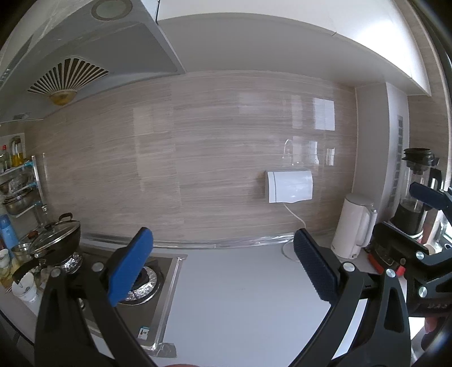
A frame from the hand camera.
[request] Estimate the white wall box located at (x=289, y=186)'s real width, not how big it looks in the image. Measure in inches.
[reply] Approx. 4.9 in.
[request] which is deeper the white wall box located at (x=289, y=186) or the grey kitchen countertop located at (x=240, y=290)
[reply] The white wall box.
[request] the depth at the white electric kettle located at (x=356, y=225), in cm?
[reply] Approx. 48.8 cm.
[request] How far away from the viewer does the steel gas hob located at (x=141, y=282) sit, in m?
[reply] Approx. 0.468 m.
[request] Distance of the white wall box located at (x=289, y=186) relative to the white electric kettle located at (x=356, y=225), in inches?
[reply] Approx. 12.2 in.
